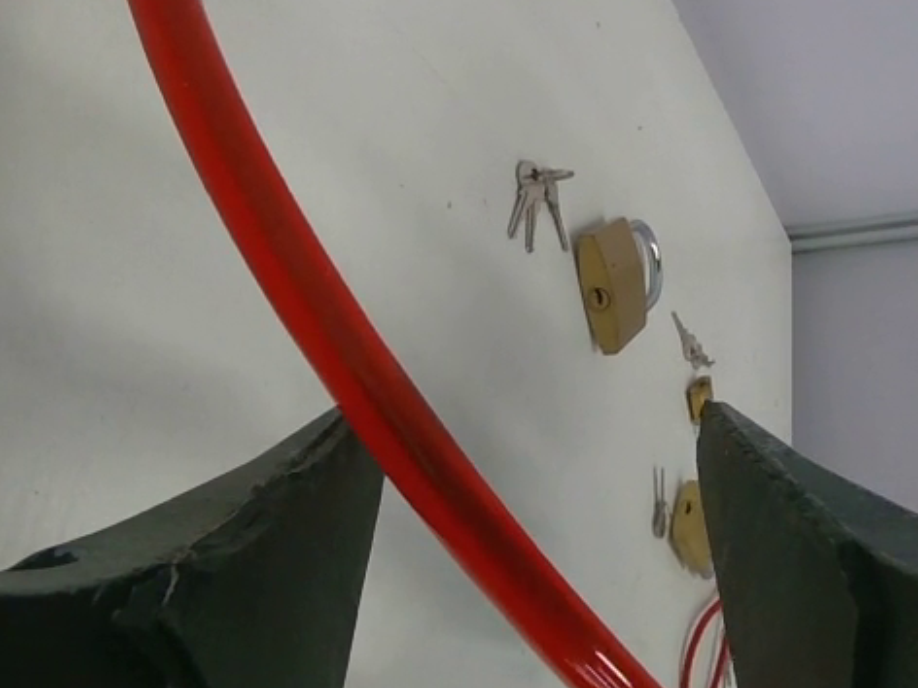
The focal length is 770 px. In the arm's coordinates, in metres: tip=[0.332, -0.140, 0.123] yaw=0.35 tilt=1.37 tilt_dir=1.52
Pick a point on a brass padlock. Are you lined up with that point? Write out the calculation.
Brass padlock: pixel (617, 253)
Spot straight below the gripper: (183, 438)
Error right in the image ≈ 0.234 m
Error up in the image ≈ 0.121 m
Image right, in the arm's axes = (cos(yaw), sin(yaw)) = (cos(0.35), sin(0.35)) = (0.939, 0.343)
Image up, in the arm's axes = (-sin(yaw), cos(yaw)) = (-0.343, 0.939)
Move = error right * image right + error up * image up = 0.234 * (0.939, 0.343) + 0.121 * (-0.343, 0.939) = (0.178, 0.194) m
New position = tip + move = (0.332, -0.140) + (0.178, 0.194) = (0.510, 0.054) m
Length of the move = sqrt(0.178^2 + 0.194^2) = 0.263 m
Lined up (within 0.02 m)? 0.263 >= 0.02, so no
